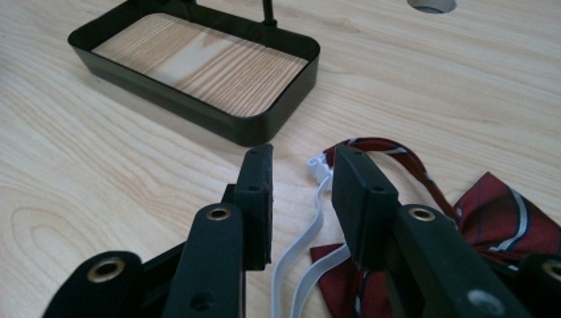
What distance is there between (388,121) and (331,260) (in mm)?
112

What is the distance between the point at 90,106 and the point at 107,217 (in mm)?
110

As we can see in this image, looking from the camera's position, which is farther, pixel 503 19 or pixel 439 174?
pixel 503 19

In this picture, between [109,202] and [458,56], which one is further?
[458,56]

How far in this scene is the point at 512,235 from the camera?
15.0cm

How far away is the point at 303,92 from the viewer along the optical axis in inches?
8.55

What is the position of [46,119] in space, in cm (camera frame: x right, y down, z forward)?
(-18.5, -3.1, 22.7)

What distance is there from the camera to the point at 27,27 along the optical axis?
31.3 centimetres

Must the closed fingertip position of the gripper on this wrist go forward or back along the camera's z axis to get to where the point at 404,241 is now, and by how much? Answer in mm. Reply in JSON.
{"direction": "back", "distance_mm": 46}

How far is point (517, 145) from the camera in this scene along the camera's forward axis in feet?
0.630

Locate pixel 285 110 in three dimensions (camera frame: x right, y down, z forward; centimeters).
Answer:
(0.4, -3.4, 20.1)

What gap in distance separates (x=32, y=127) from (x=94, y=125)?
0.163ft

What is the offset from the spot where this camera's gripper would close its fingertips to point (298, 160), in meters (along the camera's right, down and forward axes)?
(0.003, -0.005, 0.080)

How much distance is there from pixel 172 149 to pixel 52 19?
0.858 feet

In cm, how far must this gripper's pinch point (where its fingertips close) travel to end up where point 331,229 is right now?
6.5

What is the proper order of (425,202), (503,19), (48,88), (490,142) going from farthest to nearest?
(503,19), (48,88), (490,142), (425,202)

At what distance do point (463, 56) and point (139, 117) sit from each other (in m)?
0.276

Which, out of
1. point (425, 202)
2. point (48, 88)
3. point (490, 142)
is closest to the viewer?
point (425, 202)

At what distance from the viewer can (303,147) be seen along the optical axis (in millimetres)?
198

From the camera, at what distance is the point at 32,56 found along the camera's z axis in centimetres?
28.0

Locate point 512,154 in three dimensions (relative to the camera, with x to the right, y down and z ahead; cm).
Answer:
(15.3, -0.3, 18.8)

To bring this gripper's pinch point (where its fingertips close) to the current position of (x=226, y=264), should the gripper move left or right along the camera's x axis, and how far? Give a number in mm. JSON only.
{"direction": "left", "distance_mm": 19}

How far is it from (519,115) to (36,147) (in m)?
0.354

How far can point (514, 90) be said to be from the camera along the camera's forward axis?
0.222 metres

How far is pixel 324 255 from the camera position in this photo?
153 millimetres

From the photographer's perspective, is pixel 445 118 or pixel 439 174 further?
pixel 445 118

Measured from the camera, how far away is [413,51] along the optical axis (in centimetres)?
25.6
